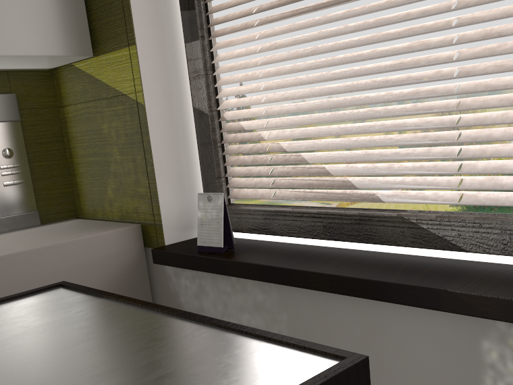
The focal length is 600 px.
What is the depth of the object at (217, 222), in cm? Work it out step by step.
Edge pixels: (216, 192), (216, 253)
Physical size ≈ 17.8 cm
Size in pixels = 253 - 192 = 61 px
Depth = focal length × physical size / size in pixels = 600 × 17.8 / 61 = 175.1 cm
